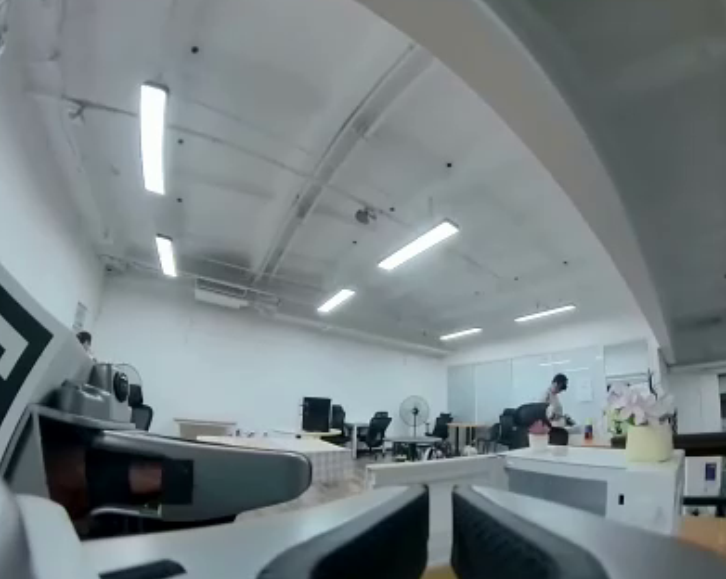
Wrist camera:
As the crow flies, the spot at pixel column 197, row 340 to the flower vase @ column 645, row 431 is 574 cm.
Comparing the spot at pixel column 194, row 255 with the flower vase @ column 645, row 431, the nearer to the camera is the flower vase @ column 645, row 431.
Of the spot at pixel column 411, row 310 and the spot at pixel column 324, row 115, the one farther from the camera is the spot at pixel column 411, row 310.
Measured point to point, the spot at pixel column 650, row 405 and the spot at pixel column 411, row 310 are 524 cm apart.
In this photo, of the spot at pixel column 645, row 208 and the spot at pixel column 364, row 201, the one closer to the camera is the spot at pixel column 645, row 208.
